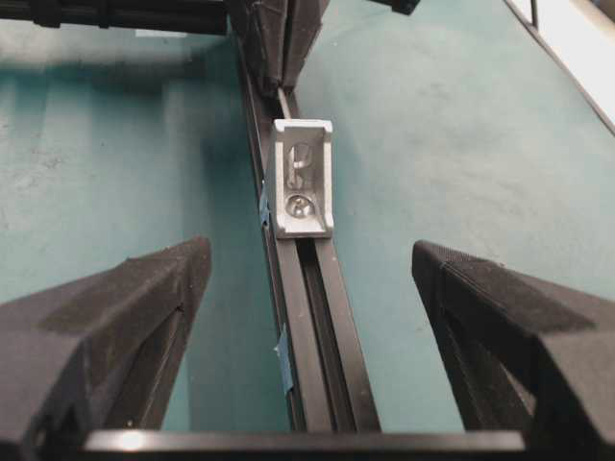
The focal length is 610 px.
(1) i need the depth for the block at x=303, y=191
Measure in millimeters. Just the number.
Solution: 208
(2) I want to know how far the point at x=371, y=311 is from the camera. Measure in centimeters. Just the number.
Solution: 22.5
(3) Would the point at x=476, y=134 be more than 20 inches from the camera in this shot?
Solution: No
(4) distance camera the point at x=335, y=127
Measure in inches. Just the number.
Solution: 12.0
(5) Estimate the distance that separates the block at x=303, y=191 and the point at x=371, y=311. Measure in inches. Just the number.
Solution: 2.1
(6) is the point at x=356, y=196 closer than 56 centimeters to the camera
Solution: Yes
